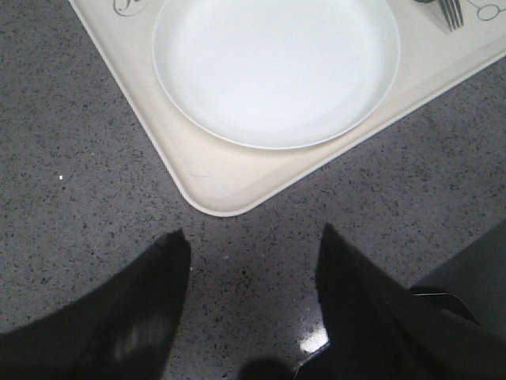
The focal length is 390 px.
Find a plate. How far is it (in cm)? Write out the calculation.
Pixel: (269, 74)
Endpoints: (157, 74), (395, 74)
Apparent size = 395 - 157 = 238 px
Real size ≈ 17.6 cm
Depth = focal length * real size / apparent size = 390 * 17.6 / 238 = 28.8 cm
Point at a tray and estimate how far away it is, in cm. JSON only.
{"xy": [225, 178], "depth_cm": 27.4}
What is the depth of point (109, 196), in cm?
27.2
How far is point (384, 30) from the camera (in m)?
0.306
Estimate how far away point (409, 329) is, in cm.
7.2
